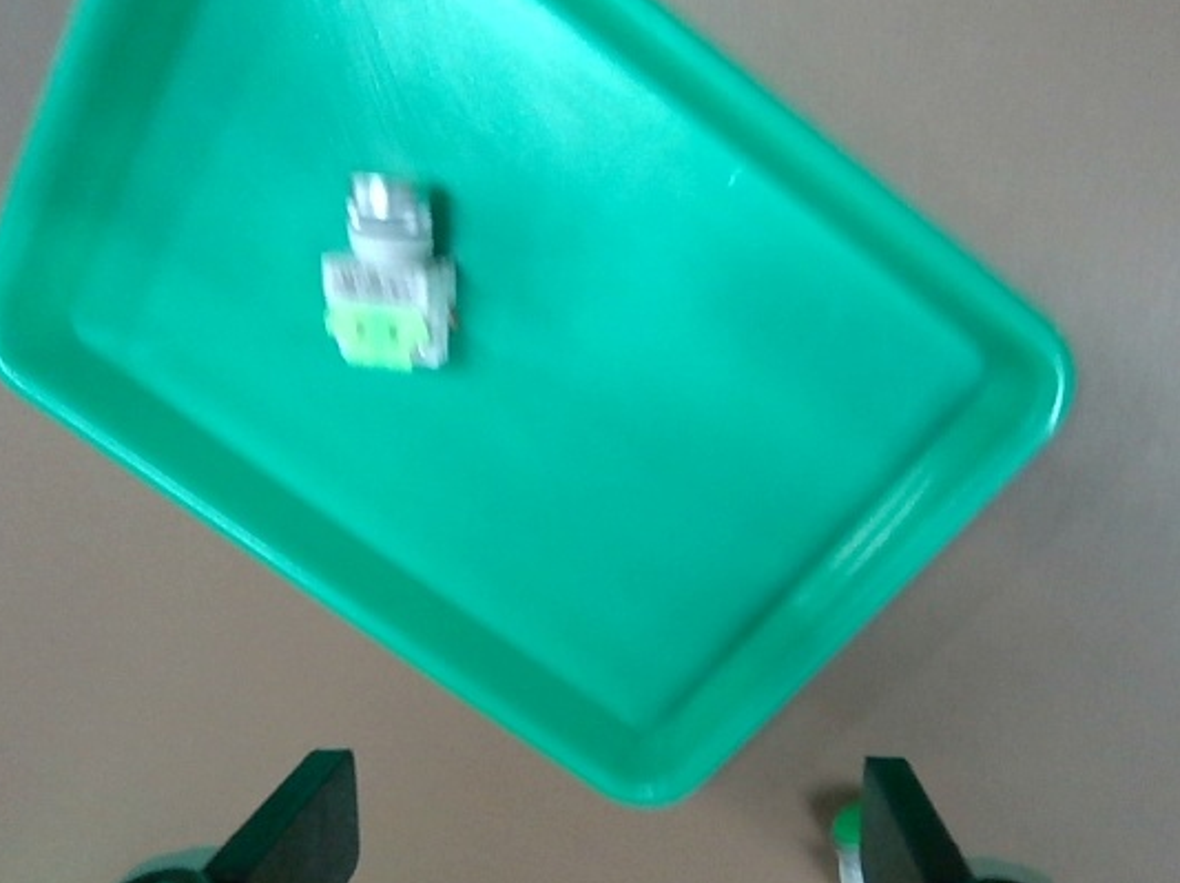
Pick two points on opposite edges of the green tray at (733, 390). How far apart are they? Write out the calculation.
Real span ~ 33.5 cm
Edge pixels: (76, 13), (902, 585)
Span in the image = sqrt((902 - 76)**2 + (585 - 13)**2) = 1005 px
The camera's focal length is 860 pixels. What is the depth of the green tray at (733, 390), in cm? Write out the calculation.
Distance from the camera = focal length * real span / span in the image = 860 * 33.5 / 1005 = 28.7 cm
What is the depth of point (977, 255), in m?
0.289
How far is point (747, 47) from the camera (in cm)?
27.4
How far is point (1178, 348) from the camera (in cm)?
29.3
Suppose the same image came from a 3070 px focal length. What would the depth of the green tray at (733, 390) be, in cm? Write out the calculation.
Distance from the camera = focal length * real span / span in the image = 3070 * 33.5 / 1005 = 102.3 cm
